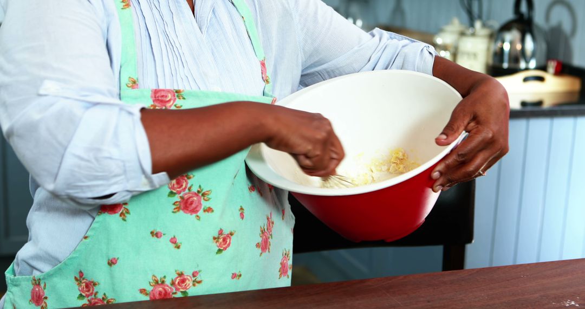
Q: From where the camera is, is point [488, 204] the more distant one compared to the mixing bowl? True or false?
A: true
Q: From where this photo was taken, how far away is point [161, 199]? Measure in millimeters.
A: 1067 mm
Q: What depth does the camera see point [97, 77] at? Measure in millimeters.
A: 974 mm
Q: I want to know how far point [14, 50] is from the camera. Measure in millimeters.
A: 958 mm
